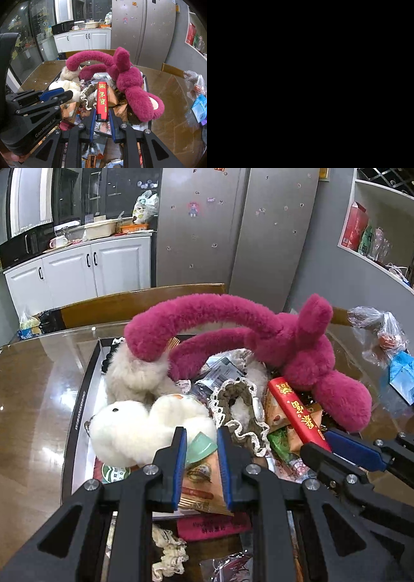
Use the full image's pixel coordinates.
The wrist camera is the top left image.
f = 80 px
1. Find the distance between pixel [112, 113] and the camera.
[1] 11 cm
[2] 42 cm
[3] 17 cm
[4] 27 cm
1
2. From the camera's point of view, how much farther is pixel [139, 57] than pixel [166, 65]?
[1] 44 cm
[2] 18 cm
[3] 68 cm
[4] 28 cm
3
3. Which is at less depth: pixel [34, 79] or the red lighter @ [102, 99]?
[1] pixel [34, 79]
[2] the red lighter @ [102, 99]
2
4. nearer the camera? pixel [102, 115] or pixel [63, 62]
[1] pixel [63, 62]
[2] pixel [102, 115]
2
5. the depth at pixel [59, 132]?
[1] 9 cm
[2] 6 cm
2
6. What is the true 3D distance from pixel [112, 113] to the red lighter @ [102, 99]?
[1] 7 cm
[2] 3 cm
2
